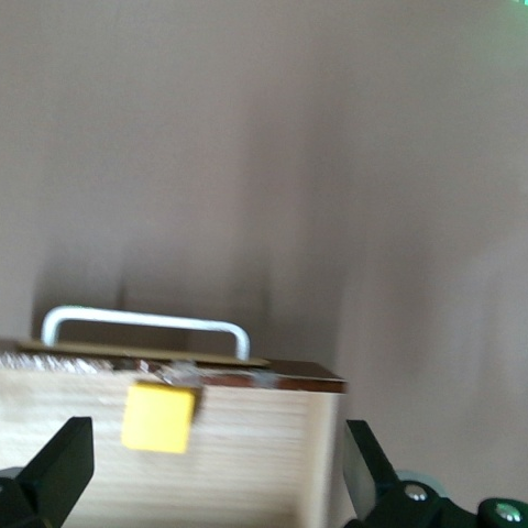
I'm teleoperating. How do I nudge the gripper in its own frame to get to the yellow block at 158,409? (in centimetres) left 6.0, down 6.6, forward 17.2
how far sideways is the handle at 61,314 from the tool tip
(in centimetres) left 18.5
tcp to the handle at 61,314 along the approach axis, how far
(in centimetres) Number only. 28.1
